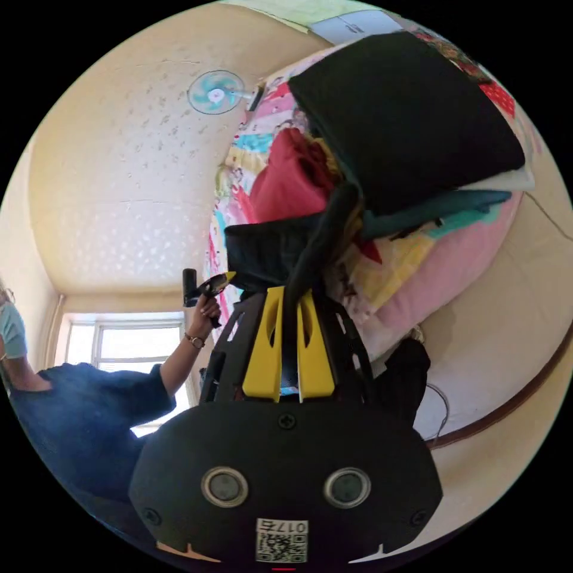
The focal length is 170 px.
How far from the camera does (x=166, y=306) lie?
1827 millimetres

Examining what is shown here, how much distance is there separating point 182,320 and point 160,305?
0.35m

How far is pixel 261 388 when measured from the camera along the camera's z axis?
60 millimetres

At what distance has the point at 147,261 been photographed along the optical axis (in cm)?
148.9

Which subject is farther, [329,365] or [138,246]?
[138,246]

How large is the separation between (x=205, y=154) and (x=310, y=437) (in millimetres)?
1505

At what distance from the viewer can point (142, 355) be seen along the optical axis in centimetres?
151.1

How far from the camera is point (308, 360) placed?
0.07m

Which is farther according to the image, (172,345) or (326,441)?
(172,345)

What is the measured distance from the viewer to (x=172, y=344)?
1769mm

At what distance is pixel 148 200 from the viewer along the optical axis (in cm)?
100.7

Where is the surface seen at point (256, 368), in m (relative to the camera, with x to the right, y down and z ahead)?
(-0.013, 0.032, 0.067)

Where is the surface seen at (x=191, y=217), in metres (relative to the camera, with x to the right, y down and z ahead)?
(-0.883, -0.703, 1.317)

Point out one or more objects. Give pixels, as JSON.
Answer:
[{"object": "red garment", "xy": [286, 179]}, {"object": "black pants", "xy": [268, 250]}, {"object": "fan", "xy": [212, 92]}, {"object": "window", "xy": [125, 340]}]

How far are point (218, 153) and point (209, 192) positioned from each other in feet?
1.14

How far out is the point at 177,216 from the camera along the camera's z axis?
125.3 centimetres

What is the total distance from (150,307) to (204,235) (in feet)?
3.92

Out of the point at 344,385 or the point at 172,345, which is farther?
the point at 172,345
